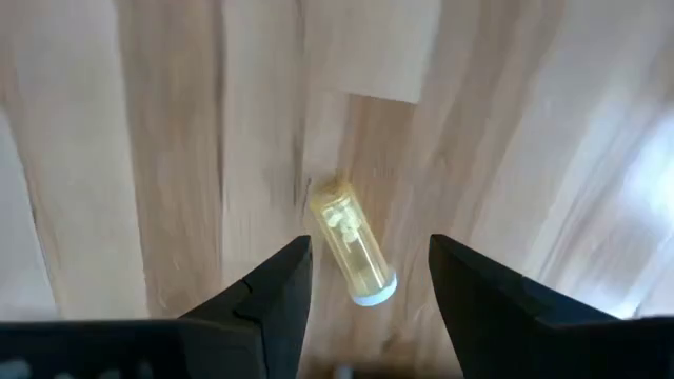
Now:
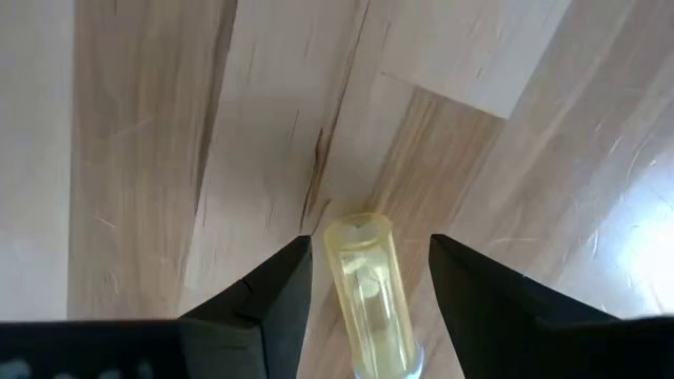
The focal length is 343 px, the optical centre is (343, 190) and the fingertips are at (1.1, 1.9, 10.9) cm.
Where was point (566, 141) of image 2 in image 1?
[461, 110]
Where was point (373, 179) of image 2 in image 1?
[336, 160]
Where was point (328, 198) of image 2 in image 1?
[308, 178]
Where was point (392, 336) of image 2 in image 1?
[373, 269]
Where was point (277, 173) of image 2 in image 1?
[271, 169]
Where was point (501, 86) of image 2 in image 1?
[406, 79]
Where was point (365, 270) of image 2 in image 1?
[343, 222]
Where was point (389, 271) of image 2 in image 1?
[359, 220]
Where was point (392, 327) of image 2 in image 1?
[371, 264]
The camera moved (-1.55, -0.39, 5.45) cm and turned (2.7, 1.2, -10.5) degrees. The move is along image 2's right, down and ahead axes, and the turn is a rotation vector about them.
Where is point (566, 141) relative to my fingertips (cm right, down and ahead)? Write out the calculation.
In image 1: (461, 110)
Lens distortion: small
With the camera's turn undone = (461, 110) rotated by (-2.7, -1.2, 10.5) degrees = (463, 149)
Shift in x = 463 - 566 = -103 px
Pixels from centre = 463 - 343 = 120 px
Depth = (focal length · move right - pixels from centre · move ahead) / shift = (343 · (-1.55) - 120 · 5.45) / (-103) = (-531.65 - 654) / (-103) = -1185.65 / (-103) = 11.5 cm
Right of the camera = (x - centre x) · depth / focal length = (566 - 343) · 11.5 / 343 = 7.5 cm
Down from the camera = (y - centre y) · depth / focal length = (141 - 190) · 11.5 / 343 = -1.6 cm
From the fingertips = (right, down, depth) - fingertips = (7.5, -1.6, 11.5) - (1.1, 1.9, 10.9) = (6.4, -3.5, 0.6) cm
Between the fingers? no
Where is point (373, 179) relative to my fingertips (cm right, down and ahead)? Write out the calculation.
In image 1: (336, 160)
Lens distortion: small
With the camera's turn undone = (336, 160) rotated by (-2.7, -1.2, 10.5) degrees = (333, 175)
Shift in x = 333 - 373 = -40 px
Pixels from centre = 333 - 343 = -10 px
Depth = (focal length · move right - pixels from centre · move ahead) / shift = (343 · (-1.55) - (-10) · 5.45) / (-40) = (-531.65 - (-54.5)) / (-40) = -477.15 / (-40) = 11.9 cm
Right of the camera = (x - centre x) · depth / focal length = (373 - 343) · 11.9 / 343 = 1.0 cm
Down from the camera = (y - centre y) · depth / focal length = (179 - 190) · 11.9 / 343 = -0.4 cm
From the fingertips = (right, down, depth) - fingertips = (1.0, -0.4, 11.9) - (1.1, 1.9, 10.9) = (-0.1, -2.3, 1.0) cm
Between the fingers? no
